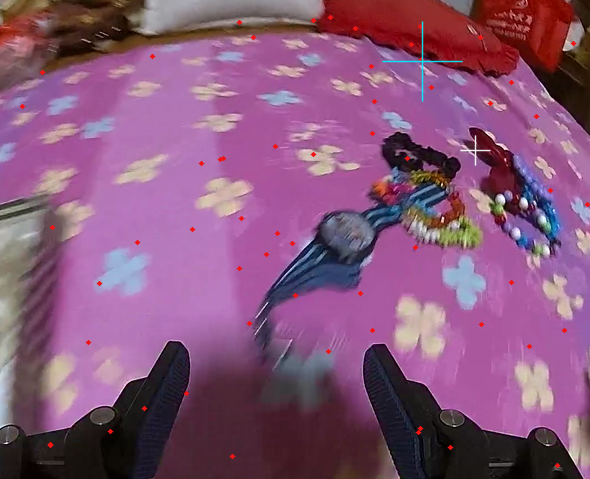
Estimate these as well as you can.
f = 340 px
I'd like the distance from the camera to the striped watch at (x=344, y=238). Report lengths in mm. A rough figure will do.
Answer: The camera is 225 millimeters from the striped watch at (x=344, y=238).
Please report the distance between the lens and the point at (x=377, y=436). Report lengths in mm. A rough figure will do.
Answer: Roughly 158 millimeters from the viewpoint.
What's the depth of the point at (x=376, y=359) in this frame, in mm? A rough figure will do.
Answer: It's about 103 millimeters away.
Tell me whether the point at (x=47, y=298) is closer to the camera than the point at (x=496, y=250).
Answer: yep
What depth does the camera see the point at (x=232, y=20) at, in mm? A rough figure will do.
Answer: 637 millimeters from the camera.
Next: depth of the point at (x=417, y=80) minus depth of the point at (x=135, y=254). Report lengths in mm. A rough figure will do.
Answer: Roughly 228 millimeters farther from the camera.
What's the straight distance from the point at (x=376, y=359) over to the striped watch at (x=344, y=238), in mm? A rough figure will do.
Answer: Estimated: 128 millimeters.
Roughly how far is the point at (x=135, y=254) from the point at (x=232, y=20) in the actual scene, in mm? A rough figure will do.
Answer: Just about 648 millimeters.
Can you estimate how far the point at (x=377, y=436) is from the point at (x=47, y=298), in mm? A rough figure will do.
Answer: About 220 millimeters, straight-line.
